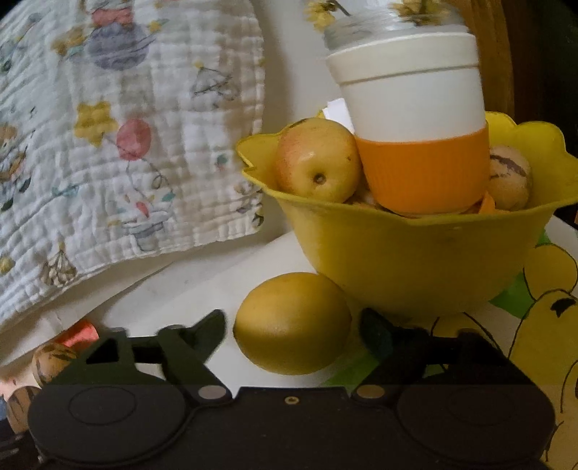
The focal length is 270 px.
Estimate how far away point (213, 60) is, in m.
0.13
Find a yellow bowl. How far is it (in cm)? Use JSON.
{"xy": [442, 265], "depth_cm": 9.2}
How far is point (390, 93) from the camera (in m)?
0.10
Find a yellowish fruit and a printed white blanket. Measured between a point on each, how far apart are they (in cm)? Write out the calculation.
Yellowish fruit: pixel (293, 322), depth ~ 12.3 cm
Printed white blanket: pixel (127, 103), depth ~ 12.2 cm
Offset in the image plane ~ 15.7 cm
Depth offset = 12.3 - 12.2 = 0.1 cm
Total distance = sqrt(offset in the image plane**2 + depth offset**2) = sqrt(15.7**2 + 0.1**2) = 15.7 cm
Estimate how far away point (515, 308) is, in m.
0.13
